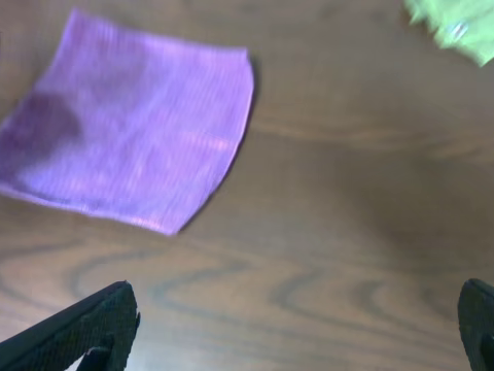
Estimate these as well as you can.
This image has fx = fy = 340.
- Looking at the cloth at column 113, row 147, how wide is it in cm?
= 31.0
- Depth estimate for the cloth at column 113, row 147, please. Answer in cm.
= 44.2
